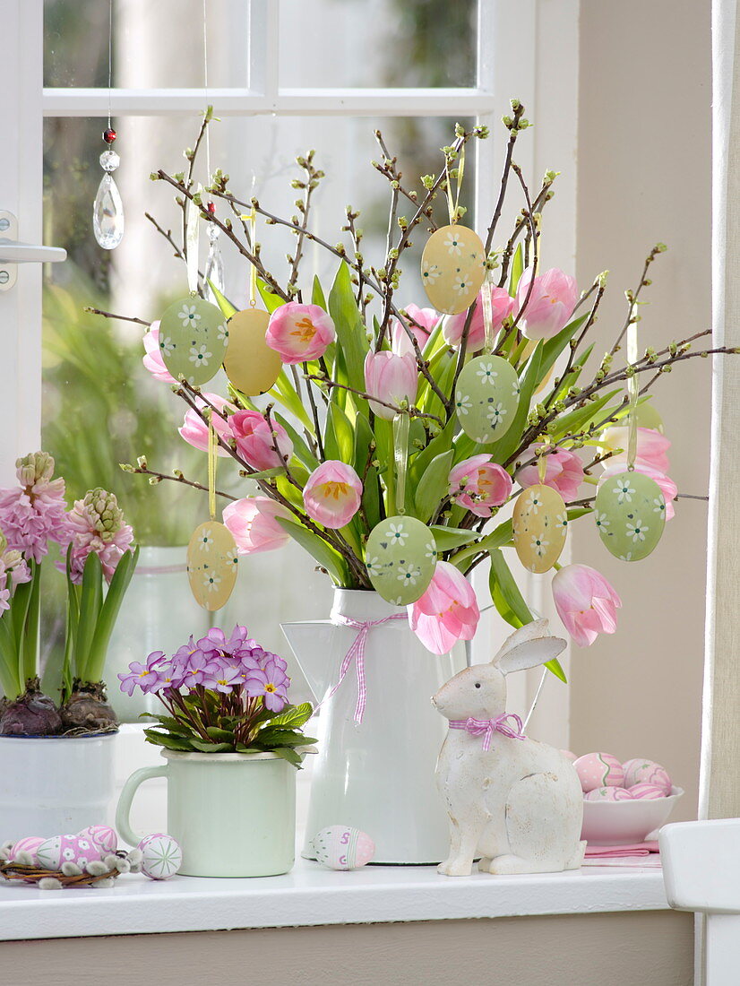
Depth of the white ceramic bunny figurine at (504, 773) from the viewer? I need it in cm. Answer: Somewhere near 142.6 cm.
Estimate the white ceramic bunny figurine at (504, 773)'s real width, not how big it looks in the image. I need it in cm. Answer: The white ceramic bunny figurine at (504, 773): about 10.2 cm.
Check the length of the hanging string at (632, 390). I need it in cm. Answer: 12.7 cm, roughly.
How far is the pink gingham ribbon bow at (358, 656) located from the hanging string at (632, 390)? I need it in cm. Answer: roughly 29.9 cm
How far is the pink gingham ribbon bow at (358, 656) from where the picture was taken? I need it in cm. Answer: I'd estimate 148.3 cm.
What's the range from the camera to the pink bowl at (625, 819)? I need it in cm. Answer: Depth: 152.8 cm.
